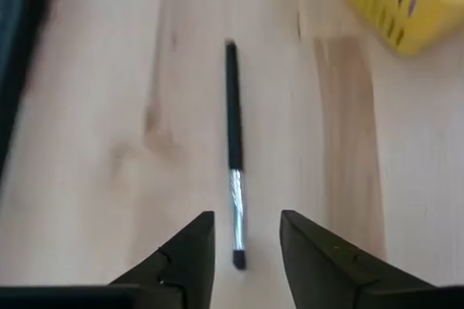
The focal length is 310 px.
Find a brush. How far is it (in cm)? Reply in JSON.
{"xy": [233, 123], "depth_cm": 17.2}
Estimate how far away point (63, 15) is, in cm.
22.9
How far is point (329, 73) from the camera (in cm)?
17.3
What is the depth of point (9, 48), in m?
0.209
